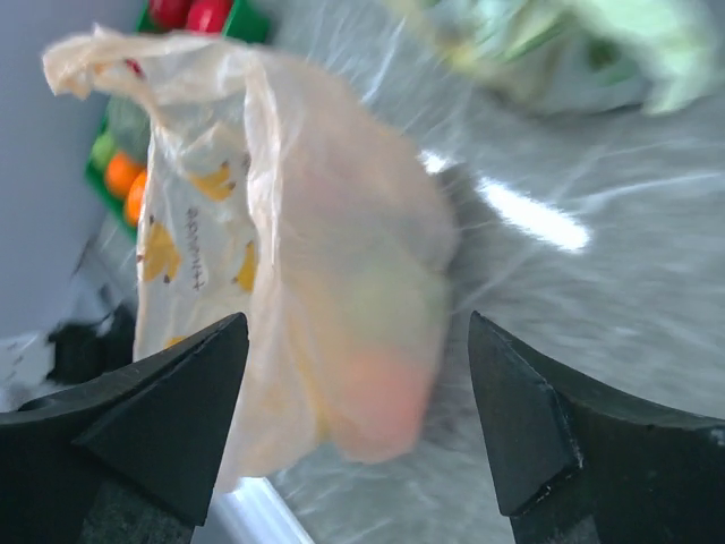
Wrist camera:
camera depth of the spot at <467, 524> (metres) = 0.386
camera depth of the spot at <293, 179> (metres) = 0.266
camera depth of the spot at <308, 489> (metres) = 0.489
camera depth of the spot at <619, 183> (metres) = 0.344
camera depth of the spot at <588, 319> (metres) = 0.348
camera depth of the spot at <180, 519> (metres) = 0.099
